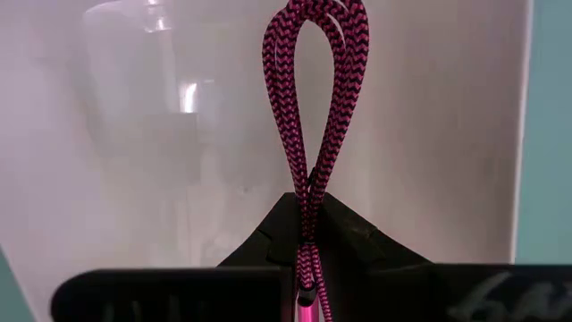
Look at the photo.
Question: Check whether the distance from the camera to the surface at column 340, row 168 is below 100 millimeters. Write 1 for yes and 0 for no.
Answer: 0

Question: Measure the surface at column 224, row 88 to the surface at column 141, row 195, straight line. I need it in mm.
Answer: 68 millimeters

Question: How much distance separates the camera from the surface at column 485, row 166, in mm?
Answer: 167 millimeters

Question: Give me the depth of the surface at column 376, row 150. I need it in mm.
Answer: 155 millimeters

